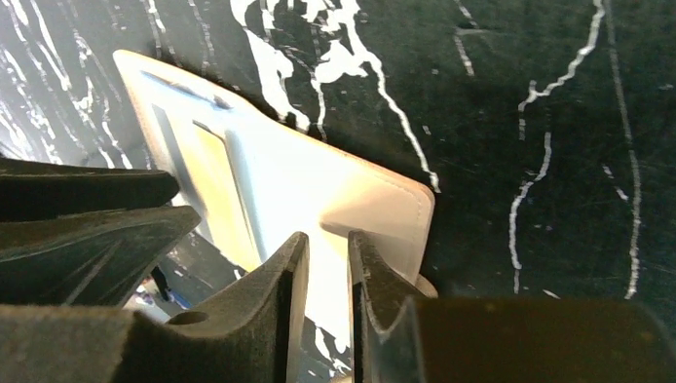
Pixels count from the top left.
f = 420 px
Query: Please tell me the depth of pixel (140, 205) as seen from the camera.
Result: about 0.207 meters
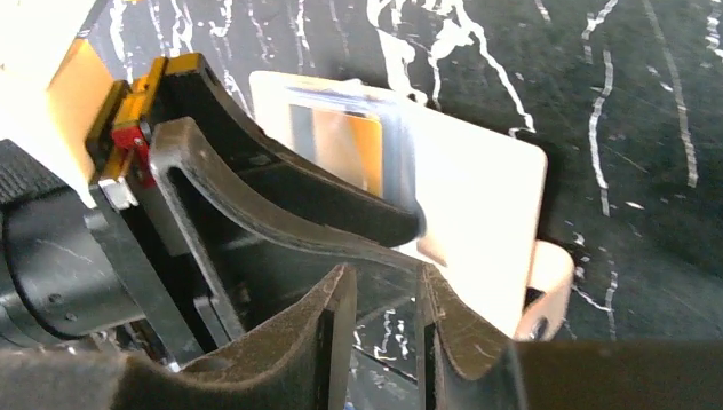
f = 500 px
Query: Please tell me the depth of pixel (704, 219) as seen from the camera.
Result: about 0.140 meters
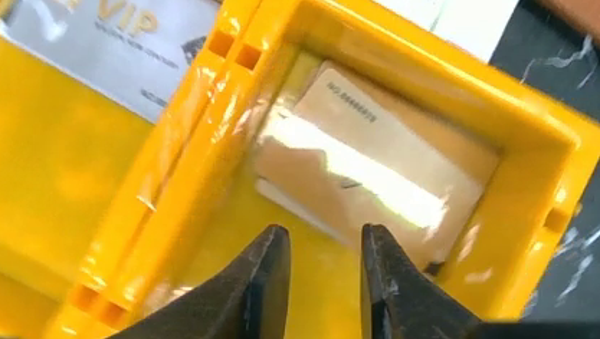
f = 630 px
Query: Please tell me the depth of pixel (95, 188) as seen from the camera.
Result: about 0.270 meters
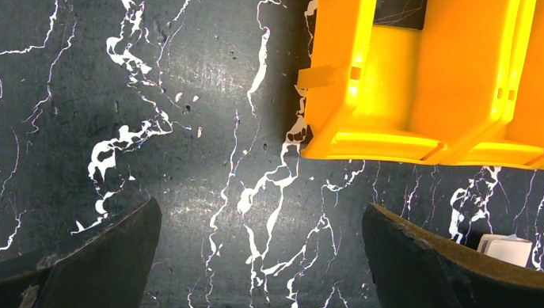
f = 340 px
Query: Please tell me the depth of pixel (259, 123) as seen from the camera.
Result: about 0.260 meters
